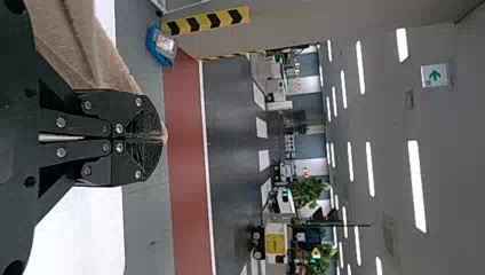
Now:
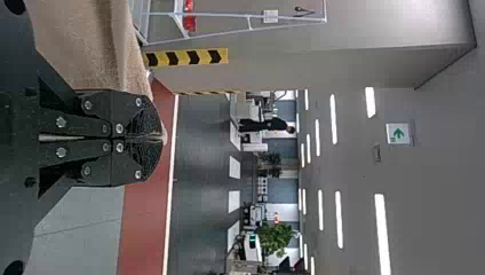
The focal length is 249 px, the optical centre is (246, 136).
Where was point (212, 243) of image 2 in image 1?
[248, 199]
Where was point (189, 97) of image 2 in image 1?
[211, 62]
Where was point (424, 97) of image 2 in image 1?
[467, 32]
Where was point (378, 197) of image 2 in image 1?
[411, 144]
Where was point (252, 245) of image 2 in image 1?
[285, 199]
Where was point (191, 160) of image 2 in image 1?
[221, 124]
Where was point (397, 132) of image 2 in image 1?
[433, 74]
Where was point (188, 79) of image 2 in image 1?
[210, 44]
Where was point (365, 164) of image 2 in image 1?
[397, 112]
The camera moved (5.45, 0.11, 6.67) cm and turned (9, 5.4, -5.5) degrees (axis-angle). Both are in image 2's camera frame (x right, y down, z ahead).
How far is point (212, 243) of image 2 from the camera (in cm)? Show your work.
In image 1: (248, 199)
Lens distortion: small
Corrected for the turn = (248, 199) rotated by (-9, -5.4, 5.5) degrees = (216, 242)
Disparity in x = 216 − 212 = 4 px, too small to triangulate
Depth by eye ≈ 472.7 cm
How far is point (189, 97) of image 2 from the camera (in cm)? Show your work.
In image 1: (211, 62)
Lens distortion: small
Corrected for the turn = (211, 62) rotated by (-9, -5.4, 5.5) degrees = (194, 98)
Disparity in x = 194 − 189 = 5 px, too small to triangulate
Depth by eye ≈ 357.0 cm
